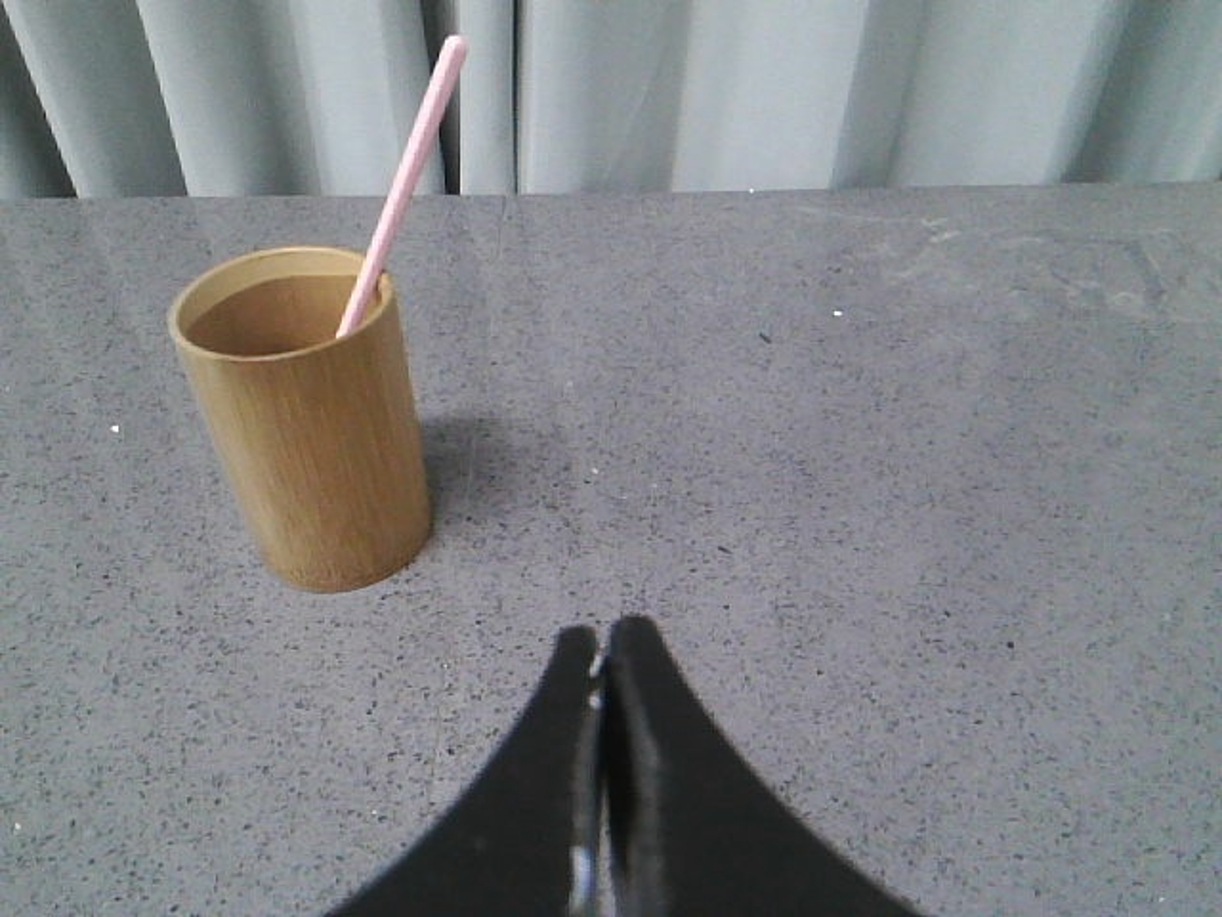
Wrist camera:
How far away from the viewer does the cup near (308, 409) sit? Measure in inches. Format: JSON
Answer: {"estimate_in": 13.6}
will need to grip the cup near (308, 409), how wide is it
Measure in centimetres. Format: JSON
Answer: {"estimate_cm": 7.8}
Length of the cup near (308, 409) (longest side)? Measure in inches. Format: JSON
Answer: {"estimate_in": 5.8}
